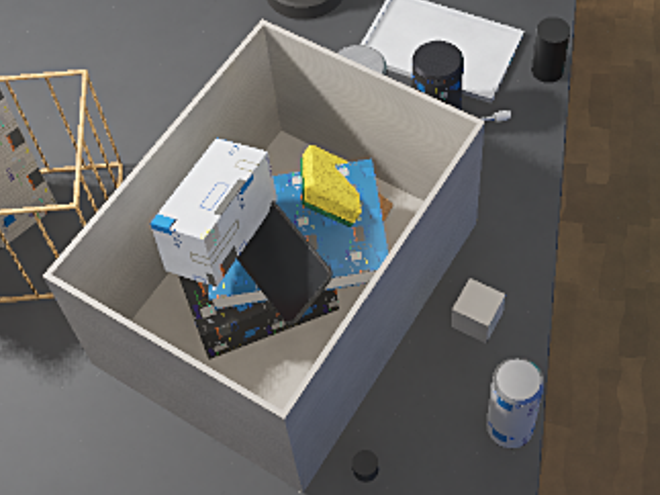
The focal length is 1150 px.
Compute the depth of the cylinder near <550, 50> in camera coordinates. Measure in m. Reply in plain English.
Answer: The depth of the cylinder near <550, 50> is 1.49 metres.
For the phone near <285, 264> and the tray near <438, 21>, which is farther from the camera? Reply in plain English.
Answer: In this photo, of the phone near <285, 264> and the tray near <438, 21>, the more distant one is the tray.
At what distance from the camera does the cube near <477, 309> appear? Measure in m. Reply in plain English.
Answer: From where the picture was taken, the cube near <477, 309> is about 1.34 metres away.
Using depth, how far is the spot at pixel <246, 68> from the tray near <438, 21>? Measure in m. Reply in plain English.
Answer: distance from the spot at pixel <246, 68> to the tray near <438, 21> is roughly 0.37 metres
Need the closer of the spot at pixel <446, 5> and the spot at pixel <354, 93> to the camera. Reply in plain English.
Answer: Between the spot at pixel <446, 5> and the spot at pixel <354, 93>, the lens is nearest to the spot at pixel <354, 93>.
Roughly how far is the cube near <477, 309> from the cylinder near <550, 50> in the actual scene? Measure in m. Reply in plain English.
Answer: The straight-line distance between the cube near <477, 309> and the cylinder near <550, 50> is 0.38 metres.
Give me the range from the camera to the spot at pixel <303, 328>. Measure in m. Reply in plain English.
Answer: Relative to the camera, the spot at pixel <303, 328> sits at a depth of 1.39 metres.
